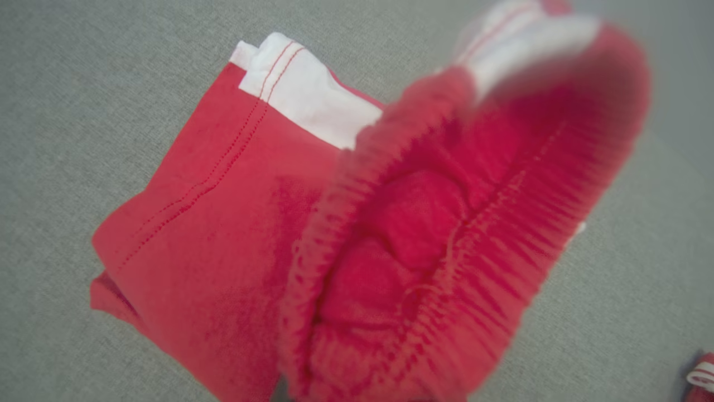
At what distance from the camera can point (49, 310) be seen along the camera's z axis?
0.416ft

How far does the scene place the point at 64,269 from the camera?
129mm

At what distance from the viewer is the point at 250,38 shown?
0.513 feet

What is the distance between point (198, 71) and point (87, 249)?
0.354 ft

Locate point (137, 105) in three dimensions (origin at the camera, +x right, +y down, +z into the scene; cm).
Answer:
(-11.6, -6.3, 14.2)

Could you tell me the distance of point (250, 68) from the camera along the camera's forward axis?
147 millimetres

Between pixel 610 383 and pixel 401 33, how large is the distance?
0.814 feet

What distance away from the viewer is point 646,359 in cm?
16.1

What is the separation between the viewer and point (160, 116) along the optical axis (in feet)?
0.467

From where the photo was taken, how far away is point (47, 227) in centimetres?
13.0

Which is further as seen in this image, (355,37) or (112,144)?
(355,37)

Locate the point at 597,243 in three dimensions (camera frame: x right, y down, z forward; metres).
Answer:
(0.151, 0.012, 0.169)

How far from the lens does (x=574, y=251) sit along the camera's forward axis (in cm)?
16.5

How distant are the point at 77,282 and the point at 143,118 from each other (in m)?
0.088

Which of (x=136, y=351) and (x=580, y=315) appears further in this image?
(x=580, y=315)

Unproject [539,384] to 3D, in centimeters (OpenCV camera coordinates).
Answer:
(10.0, 8.8, 14.8)

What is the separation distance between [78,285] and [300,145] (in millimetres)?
130

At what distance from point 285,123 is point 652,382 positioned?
0.273 meters

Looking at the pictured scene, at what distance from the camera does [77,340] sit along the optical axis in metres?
0.127

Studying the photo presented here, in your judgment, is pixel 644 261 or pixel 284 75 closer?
pixel 284 75

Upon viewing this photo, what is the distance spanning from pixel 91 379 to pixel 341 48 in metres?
0.218
